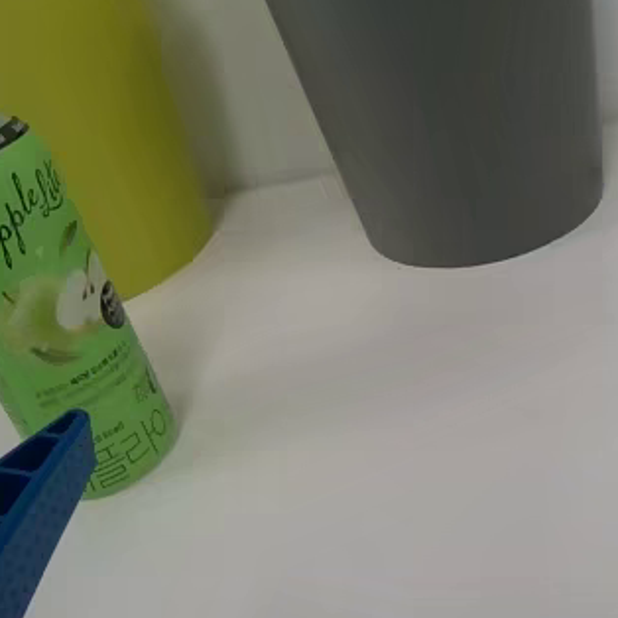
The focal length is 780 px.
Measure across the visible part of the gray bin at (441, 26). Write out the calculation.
Physical span: about 16.3 cm
Opposite edges: (306, 91), (589, 8)
Span in pixels = sqrt((589 - 306)^2 + (91 - 8)^2) = 295 px
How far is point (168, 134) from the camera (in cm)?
53.6
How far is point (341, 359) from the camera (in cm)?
39.7
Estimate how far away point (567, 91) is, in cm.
41.8
